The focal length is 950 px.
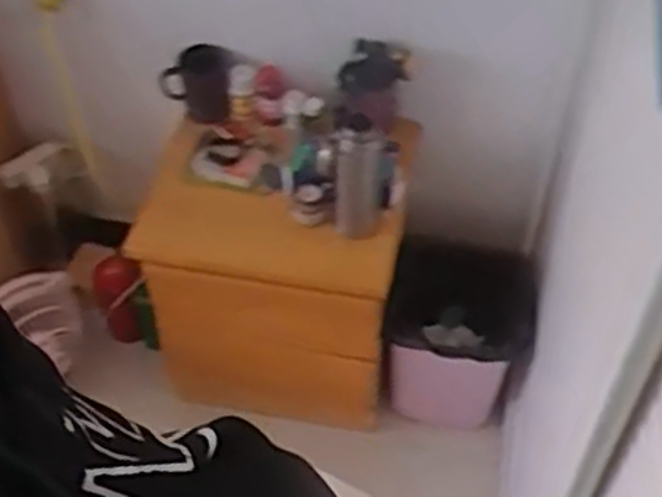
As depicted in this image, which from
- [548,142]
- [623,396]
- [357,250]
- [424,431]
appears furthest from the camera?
[424,431]

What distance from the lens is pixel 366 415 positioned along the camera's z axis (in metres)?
1.751

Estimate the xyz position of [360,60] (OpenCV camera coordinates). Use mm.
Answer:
(46, -294, 1486)

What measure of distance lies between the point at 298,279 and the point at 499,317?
0.484m

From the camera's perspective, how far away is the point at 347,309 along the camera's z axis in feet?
4.831

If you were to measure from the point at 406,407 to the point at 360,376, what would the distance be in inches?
5.08

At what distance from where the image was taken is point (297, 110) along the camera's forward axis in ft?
5.098

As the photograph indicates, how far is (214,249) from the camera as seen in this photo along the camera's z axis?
1.476 meters

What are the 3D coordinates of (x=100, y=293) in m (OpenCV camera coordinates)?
(-0.447, 0.086, 1.847)

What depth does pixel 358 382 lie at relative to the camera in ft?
5.490

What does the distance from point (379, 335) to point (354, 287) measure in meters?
0.140

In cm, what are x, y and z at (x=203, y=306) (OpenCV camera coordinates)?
(-21.4, 9.7, 160.1)

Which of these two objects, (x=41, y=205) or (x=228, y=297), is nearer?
(x=228, y=297)

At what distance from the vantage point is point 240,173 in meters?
1.544

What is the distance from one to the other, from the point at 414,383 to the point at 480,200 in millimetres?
338

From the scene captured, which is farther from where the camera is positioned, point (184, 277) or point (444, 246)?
point (444, 246)

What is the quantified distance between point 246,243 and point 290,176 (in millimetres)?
135

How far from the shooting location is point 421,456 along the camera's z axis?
1.762 meters

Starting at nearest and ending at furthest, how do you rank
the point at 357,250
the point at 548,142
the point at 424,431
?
the point at 357,250 < the point at 548,142 < the point at 424,431

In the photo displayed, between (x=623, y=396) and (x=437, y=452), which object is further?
(x=437, y=452)

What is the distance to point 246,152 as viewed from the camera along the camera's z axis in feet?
5.082

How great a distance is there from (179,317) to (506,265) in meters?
0.598

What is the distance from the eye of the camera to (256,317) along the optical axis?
1.577 m
